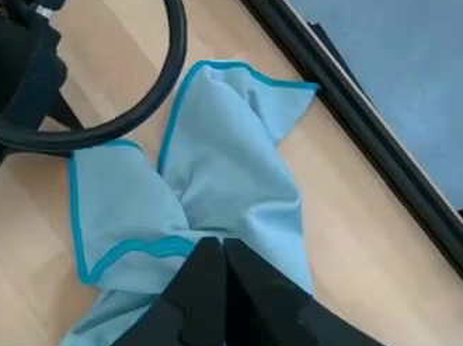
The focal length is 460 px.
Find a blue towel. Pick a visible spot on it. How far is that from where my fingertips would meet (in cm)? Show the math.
Where the fingertips would meet: at (230, 268), depth ≈ 10.9 cm
Blue towel: at (218, 191), depth ≈ 34.9 cm
Forward = object depth - fingertip depth = 34.9 - 10.9 = 24.0 cm
Right of the fingertips ≈ 1.4 cm
Down from the fingertips ≈ -1.8 cm
Total distance = √(forward² + right² + down²) = √(24.0² + 1.4² + (-1.8)²) = 24.1 cm
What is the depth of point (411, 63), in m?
1.348
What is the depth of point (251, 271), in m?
0.086
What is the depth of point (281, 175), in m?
0.337
